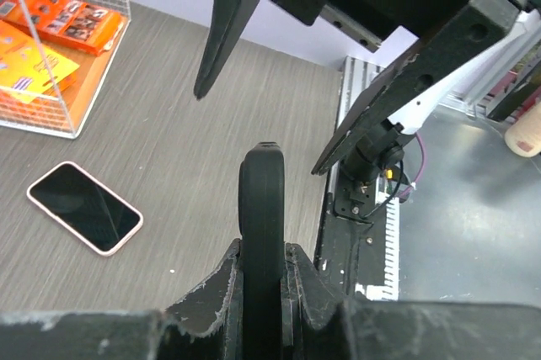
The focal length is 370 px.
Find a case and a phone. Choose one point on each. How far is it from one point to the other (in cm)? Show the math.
Case: at (262, 209), depth ≈ 10.3 cm
Phone: at (84, 206), depth ≈ 50.1 cm
Difference in the image plane ≈ 25.9 cm
Depth difference = 50.1 − 10.3 = 39.8 cm
Total distance = √(difference in the image plane² + depth difference²) = √(25.9² + 39.8²) = 47.5 cm
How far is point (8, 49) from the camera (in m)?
0.54
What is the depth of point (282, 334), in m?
0.09
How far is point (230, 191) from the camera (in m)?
0.57
